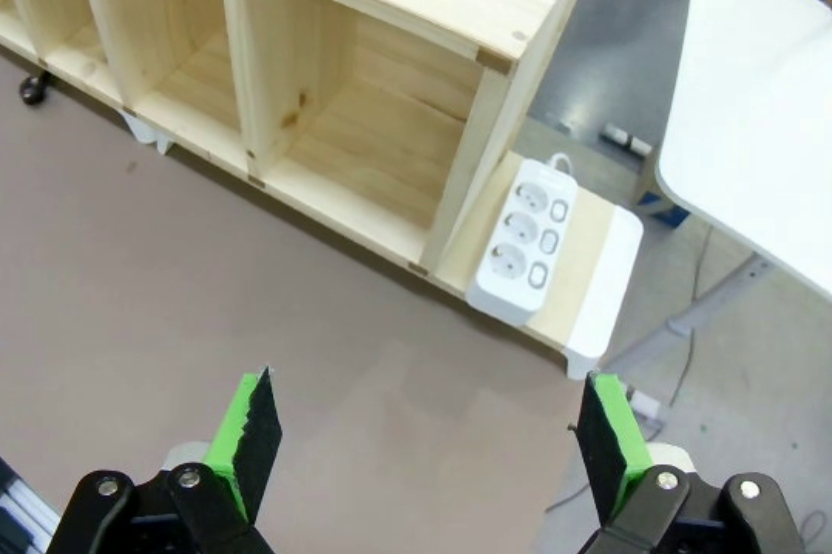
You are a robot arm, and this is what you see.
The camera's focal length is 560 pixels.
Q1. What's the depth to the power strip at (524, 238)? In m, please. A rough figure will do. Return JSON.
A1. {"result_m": 0.54}

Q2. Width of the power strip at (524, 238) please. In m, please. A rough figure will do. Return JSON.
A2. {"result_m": 0.07}

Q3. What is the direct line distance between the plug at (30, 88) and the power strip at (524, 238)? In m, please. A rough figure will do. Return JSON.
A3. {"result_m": 0.67}

